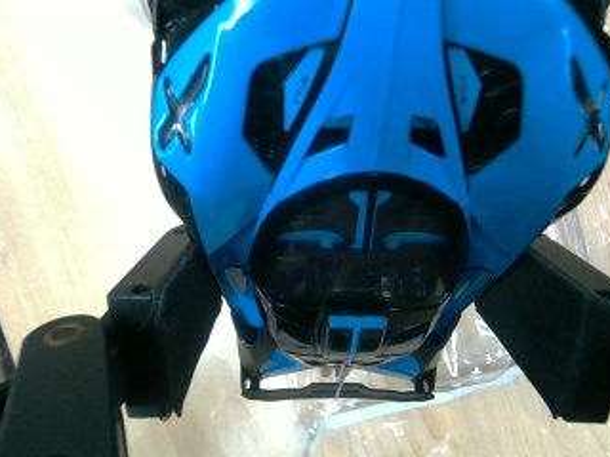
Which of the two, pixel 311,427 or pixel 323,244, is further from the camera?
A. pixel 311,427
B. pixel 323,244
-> A. pixel 311,427
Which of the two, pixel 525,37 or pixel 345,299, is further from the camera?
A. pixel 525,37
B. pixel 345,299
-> B. pixel 345,299
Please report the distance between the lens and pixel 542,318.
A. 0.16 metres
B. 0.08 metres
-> B. 0.08 metres
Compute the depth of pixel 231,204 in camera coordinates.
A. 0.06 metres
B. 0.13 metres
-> A. 0.06 metres
